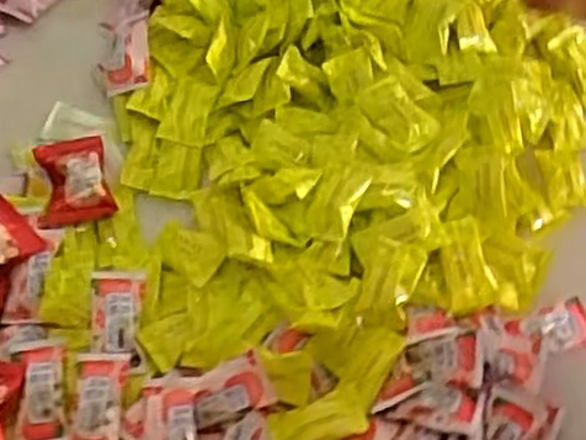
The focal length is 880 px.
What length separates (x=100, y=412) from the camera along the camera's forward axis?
1.942 ft

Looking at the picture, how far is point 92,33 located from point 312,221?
0.283m

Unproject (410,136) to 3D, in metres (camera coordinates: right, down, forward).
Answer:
(0.091, -0.065, 0.678)

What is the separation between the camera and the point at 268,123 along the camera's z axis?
68.8 centimetres

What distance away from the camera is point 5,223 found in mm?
642

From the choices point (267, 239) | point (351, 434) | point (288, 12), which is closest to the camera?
point (351, 434)

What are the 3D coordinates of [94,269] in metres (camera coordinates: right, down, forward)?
(-0.148, 0.037, 0.651)

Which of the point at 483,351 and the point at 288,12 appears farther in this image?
the point at 288,12

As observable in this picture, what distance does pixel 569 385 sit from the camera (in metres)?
0.612

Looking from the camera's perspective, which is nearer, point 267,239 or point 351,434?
point 351,434

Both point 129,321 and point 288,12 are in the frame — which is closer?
point 129,321

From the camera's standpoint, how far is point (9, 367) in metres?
0.606

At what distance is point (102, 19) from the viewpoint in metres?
0.771

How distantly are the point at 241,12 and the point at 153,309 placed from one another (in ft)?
0.901

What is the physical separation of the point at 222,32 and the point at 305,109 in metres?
0.094

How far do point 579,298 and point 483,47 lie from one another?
0.713ft

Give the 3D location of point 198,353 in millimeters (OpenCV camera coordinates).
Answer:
(-67, 94, 620)

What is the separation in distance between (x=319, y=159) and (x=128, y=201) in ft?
0.510

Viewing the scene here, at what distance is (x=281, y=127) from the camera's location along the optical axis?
69.0 cm

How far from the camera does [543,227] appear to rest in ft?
2.187

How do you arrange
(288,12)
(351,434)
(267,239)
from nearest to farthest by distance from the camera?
(351,434) < (267,239) < (288,12)

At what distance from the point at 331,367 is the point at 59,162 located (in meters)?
0.265

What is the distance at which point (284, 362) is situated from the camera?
59.9cm
